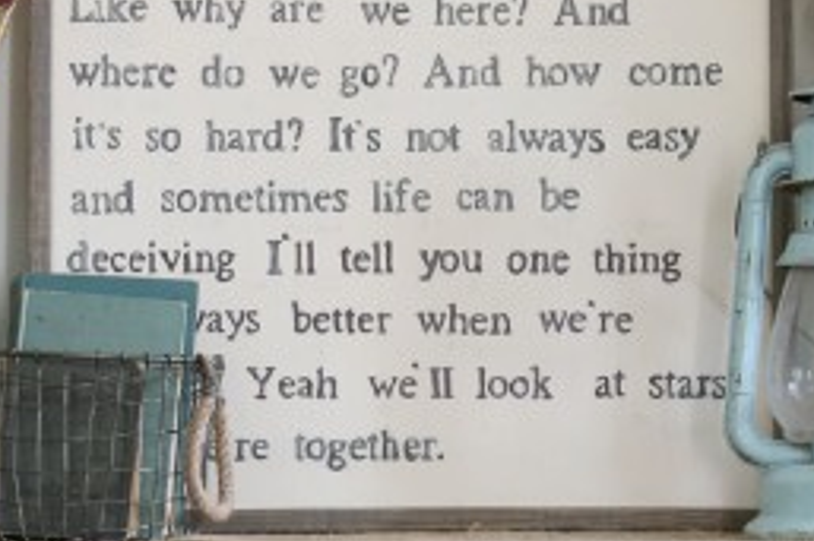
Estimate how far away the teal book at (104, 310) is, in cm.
270.9
